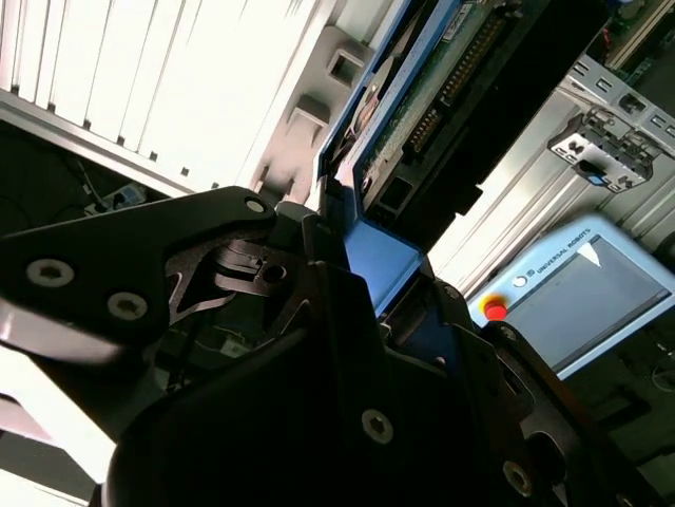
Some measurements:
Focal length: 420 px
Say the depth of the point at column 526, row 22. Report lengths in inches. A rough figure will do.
roughly 4in
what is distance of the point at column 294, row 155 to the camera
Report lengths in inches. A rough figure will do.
roughly 19in
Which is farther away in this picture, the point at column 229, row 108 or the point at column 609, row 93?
the point at column 229, row 108
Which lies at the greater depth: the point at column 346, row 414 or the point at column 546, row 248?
the point at column 546, row 248
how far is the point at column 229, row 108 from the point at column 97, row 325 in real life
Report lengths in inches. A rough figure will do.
roughly 17in
